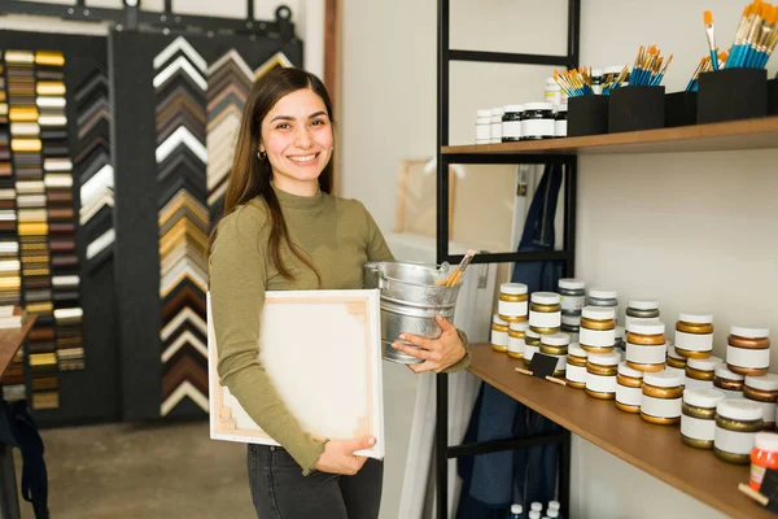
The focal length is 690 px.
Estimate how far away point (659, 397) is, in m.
1.310
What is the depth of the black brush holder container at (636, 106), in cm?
121.7
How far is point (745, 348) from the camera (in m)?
1.254
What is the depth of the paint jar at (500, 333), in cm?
186.1
